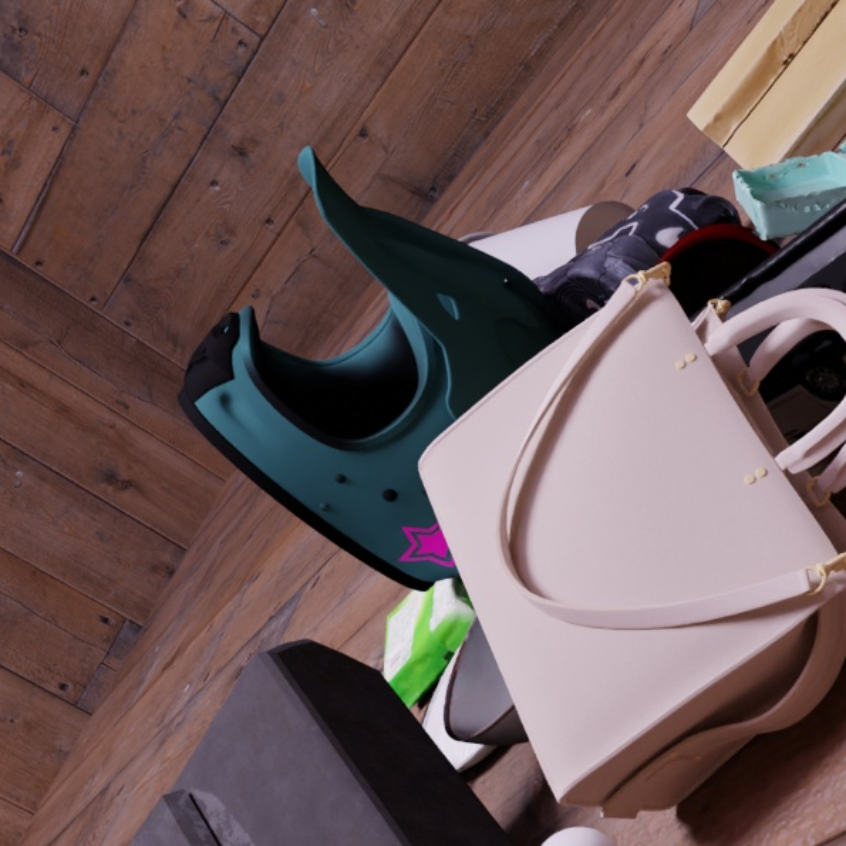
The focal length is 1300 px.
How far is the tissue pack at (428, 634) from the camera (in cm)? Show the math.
Edge pixels: (459, 580), (390, 686)
True size ≈ 9.1 cm
Size in the image = √((459 − 390)² + (686 − 580)²) = 126 px
Depth = focal length × true size / size in the image = 1300 × 9.1 / 126 = 93.9 cm
